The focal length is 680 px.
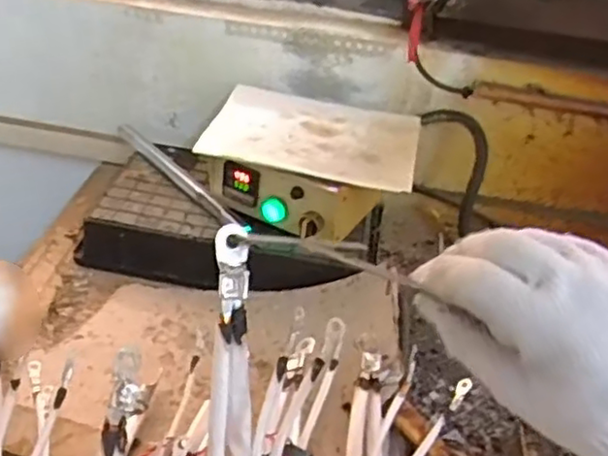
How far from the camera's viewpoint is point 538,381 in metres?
0.29

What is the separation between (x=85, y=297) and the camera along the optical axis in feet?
2.60

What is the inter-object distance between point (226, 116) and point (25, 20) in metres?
0.35

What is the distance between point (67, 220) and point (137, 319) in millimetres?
219

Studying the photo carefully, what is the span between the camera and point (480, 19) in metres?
0.93

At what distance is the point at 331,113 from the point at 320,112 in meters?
0.01

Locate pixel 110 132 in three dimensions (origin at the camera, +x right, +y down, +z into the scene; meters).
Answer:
(-0.307, -0.151, 1.064)

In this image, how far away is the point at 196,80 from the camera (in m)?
0.98

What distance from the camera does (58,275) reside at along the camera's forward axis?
819mm

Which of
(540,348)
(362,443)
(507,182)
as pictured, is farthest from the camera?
(507,182)

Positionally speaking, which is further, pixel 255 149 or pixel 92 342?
pixel 255 149

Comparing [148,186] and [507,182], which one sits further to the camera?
[507,182]

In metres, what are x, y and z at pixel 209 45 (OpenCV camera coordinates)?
(-0.131, -0.255, 0.941)

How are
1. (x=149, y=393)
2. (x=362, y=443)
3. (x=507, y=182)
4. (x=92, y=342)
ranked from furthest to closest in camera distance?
(x=507, y=182), (x=92, y=342), (x=149, y=393), (x=362, y=443)

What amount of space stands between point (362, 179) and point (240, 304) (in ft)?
1.19

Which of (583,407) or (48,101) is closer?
(583,407)

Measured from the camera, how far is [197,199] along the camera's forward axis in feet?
2.85

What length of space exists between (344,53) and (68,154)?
1.667 ft

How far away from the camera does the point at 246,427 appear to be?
1.471ft

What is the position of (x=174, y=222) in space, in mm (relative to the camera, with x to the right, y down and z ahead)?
(-160, -7, 829)

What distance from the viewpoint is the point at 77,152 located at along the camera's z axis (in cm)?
110.6

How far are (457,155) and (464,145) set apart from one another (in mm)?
19

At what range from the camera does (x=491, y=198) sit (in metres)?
1.01
